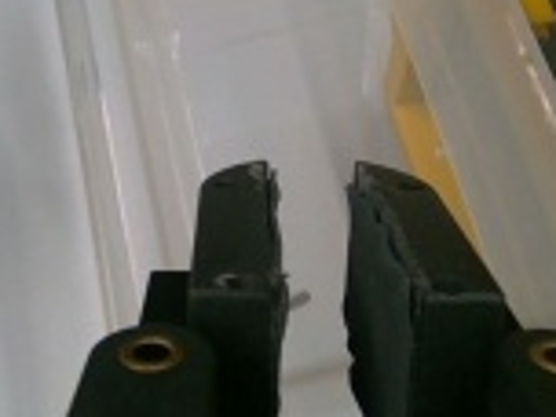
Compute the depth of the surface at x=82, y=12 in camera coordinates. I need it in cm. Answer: Close to 14.0cm.
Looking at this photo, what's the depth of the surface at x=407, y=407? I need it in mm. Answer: Somewhere near 78mm.
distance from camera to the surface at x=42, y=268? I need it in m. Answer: It's 0.328m away.
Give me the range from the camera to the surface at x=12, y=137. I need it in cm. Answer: I'd say 34.9cm.
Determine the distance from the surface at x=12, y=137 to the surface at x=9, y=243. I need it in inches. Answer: 2.0in or so.
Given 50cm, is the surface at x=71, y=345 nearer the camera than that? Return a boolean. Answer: true
